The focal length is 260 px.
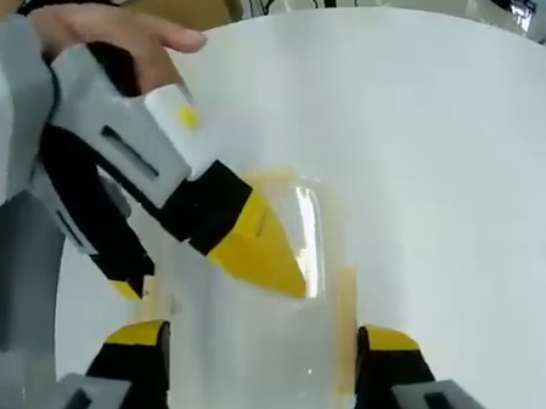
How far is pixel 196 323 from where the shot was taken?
0.630 ft

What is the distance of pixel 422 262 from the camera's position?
17.9 centimetres

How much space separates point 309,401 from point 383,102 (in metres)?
0.30

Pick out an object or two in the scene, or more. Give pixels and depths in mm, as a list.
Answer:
- container [258, 378]: 166 mm

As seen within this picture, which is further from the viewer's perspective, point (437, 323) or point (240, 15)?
point (240, 15)

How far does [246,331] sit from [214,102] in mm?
259

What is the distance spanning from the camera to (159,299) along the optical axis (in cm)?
20.6

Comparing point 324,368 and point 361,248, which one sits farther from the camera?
point 361,248

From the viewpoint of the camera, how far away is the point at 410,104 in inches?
9.57

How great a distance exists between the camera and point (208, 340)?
0.18 metres

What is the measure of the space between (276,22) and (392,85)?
0.25 m

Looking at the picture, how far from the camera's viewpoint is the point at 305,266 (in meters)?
0.20

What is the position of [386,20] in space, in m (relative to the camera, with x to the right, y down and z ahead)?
(0.203, -0.322, 0.329)

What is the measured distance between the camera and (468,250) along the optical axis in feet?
0.57

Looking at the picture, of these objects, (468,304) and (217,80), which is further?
(217,80)

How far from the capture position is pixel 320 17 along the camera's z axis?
0.35 meters

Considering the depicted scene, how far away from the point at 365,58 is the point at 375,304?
296 mm

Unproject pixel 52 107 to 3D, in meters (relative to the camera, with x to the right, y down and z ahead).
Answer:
(-0.076, -0.034, 0.059)
